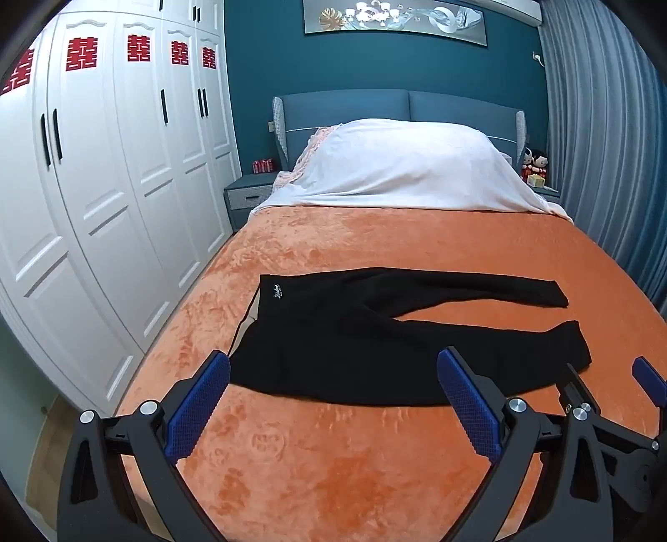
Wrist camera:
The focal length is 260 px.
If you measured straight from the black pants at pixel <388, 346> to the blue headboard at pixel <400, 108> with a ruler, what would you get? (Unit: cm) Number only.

199

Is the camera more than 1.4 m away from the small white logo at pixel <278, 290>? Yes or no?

no

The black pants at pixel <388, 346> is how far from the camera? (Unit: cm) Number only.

54

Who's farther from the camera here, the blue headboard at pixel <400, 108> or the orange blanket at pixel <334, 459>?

blue headboard

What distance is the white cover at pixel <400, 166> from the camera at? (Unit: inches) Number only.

47

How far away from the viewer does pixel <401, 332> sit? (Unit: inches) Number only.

22

